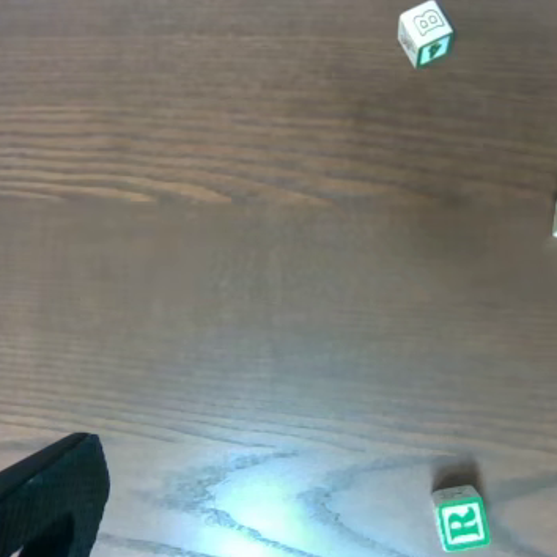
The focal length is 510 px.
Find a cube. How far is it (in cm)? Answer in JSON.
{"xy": [463, 523], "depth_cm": 31.7}
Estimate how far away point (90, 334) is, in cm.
38.5
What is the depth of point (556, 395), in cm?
35.7
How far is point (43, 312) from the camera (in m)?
0.390
